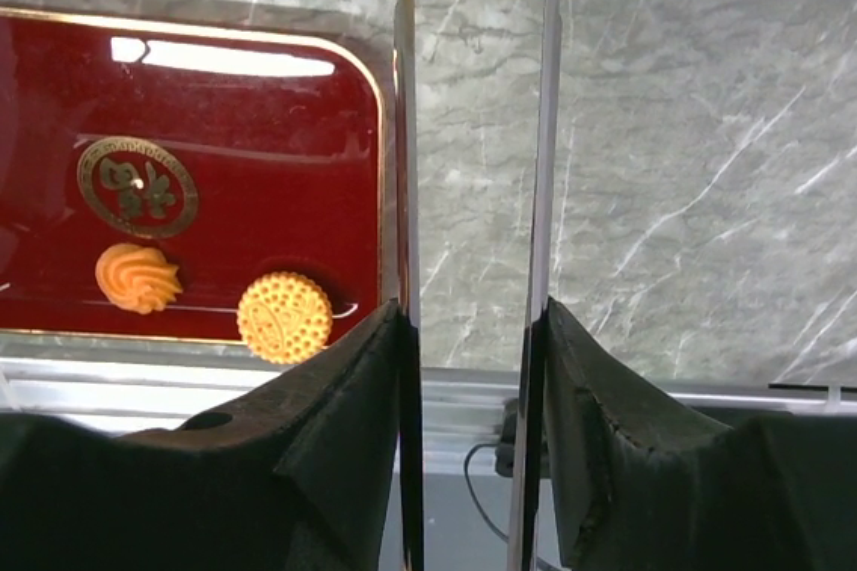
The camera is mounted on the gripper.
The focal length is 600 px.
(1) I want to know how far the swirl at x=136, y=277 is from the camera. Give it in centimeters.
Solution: Somewhere near 30.0 cm.
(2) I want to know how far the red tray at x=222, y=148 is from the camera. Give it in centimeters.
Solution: Somewhere near 27.6 cm.
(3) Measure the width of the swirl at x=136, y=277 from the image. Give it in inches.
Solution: It measures about 1.6 in.
